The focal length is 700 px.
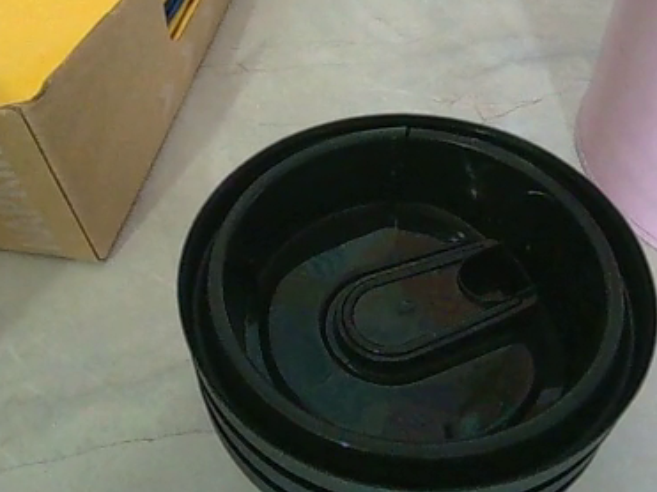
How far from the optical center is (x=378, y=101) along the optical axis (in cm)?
23.3

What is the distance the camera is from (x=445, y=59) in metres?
0.244

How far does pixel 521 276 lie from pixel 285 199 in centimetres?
5.5

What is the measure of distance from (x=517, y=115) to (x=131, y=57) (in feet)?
0.397

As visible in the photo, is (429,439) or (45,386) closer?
(429,439)

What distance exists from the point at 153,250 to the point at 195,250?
0.066 metres

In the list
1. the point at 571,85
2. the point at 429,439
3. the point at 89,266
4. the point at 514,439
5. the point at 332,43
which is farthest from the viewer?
the point at 332,43

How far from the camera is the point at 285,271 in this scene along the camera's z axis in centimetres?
16.0

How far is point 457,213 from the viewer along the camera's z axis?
0.165 m

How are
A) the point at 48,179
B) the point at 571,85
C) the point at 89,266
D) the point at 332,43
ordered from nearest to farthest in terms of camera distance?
1. the point at 48,179
2. the point at 89,266
3. the point at 571,85
4. the point at 332,43

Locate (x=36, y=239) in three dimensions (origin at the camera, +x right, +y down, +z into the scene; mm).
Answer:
(-82, -2, 193)

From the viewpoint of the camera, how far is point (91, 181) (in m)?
0.184

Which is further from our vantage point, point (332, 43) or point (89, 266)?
point (332, 43)

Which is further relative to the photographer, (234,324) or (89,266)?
(89,266)

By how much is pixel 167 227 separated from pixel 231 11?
10.7 centimetres

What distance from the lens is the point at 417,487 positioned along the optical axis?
0.362 ft

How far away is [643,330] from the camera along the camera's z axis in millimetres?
126

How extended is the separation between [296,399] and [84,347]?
7.4cm

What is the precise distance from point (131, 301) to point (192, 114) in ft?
0.247

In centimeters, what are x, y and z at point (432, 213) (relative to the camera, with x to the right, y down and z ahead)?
(2.5, -0.8, 16.7)

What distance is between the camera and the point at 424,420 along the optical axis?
0.446 ft

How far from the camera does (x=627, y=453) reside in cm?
15.8

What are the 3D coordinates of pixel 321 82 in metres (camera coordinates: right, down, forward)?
(-0.003, -0.057, 0.241)
